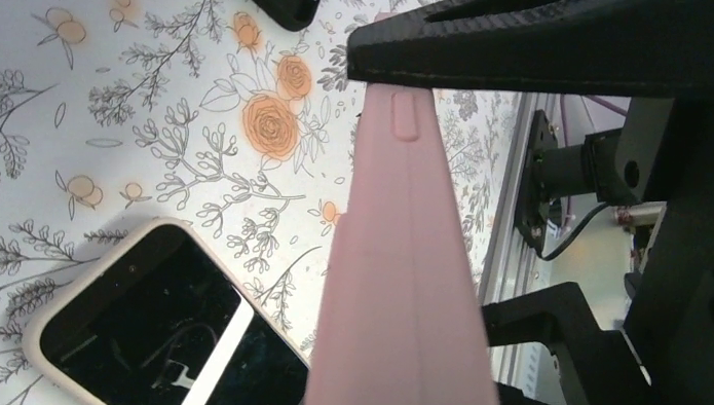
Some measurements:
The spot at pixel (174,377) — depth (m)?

The camera is 0.19 metres from the spot at pixel (174,377).

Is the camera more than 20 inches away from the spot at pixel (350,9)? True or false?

False.

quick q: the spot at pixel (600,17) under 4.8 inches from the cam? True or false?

True.

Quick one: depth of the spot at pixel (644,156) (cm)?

Estimated at 11 centimetres.

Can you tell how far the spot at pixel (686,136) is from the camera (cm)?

The spot at pixel (686,136) sits about 10 centimetres away.

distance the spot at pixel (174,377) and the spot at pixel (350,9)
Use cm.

It comes to 27 centimetres.

